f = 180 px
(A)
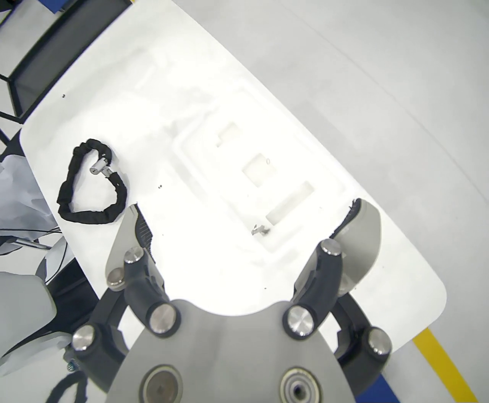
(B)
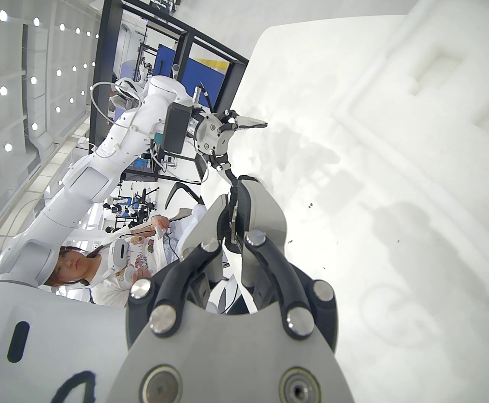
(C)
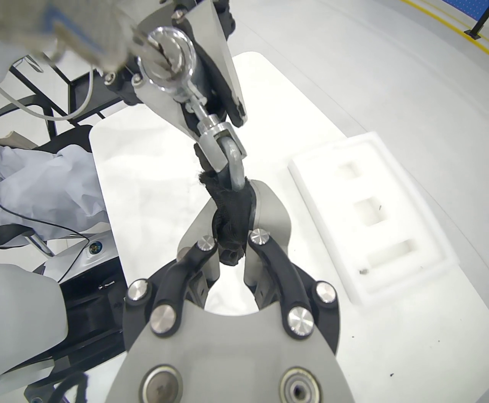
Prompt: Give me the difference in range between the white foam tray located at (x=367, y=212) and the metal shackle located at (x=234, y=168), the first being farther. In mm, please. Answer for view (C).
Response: about 249 mm

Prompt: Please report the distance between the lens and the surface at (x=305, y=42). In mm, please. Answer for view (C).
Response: about 1451 mm

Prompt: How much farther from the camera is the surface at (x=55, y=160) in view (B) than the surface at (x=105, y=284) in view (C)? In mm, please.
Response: 3920 mm

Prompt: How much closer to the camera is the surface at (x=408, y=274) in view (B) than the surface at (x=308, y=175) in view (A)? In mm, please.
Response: 118 mm

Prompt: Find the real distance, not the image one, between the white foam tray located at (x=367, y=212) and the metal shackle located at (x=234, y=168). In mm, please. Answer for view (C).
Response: about 361 mm

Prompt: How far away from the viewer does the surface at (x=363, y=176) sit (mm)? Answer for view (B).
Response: about 258 mm

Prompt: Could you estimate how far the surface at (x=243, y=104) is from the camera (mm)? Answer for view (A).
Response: about 343 mm

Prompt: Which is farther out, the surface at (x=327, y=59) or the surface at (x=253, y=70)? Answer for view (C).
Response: the surface at (x=327, y=59)

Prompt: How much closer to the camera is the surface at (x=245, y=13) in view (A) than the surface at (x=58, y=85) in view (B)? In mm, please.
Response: 3159 mm

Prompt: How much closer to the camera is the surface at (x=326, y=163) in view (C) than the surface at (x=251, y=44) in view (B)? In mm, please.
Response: 1335 mm

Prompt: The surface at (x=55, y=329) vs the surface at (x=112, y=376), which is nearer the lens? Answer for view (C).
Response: the surface at (x=55, y=329)

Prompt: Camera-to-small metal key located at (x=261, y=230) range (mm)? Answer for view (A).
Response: about 325 mm

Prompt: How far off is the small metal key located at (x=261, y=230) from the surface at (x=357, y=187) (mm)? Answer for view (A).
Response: about 177 mm

